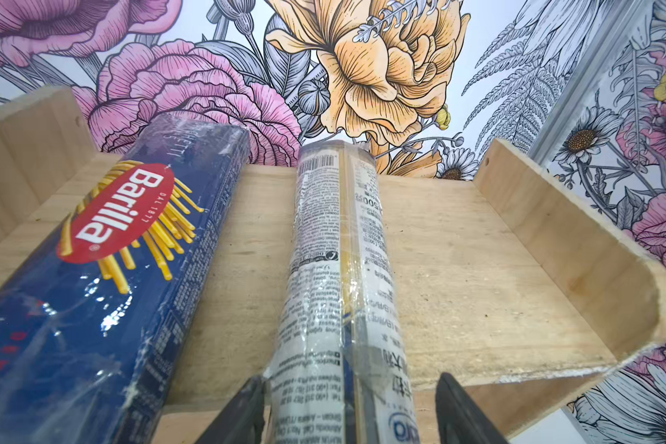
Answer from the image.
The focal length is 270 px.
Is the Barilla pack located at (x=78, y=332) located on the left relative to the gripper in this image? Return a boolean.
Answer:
True
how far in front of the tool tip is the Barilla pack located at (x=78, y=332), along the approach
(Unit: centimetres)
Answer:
0.9 cm.
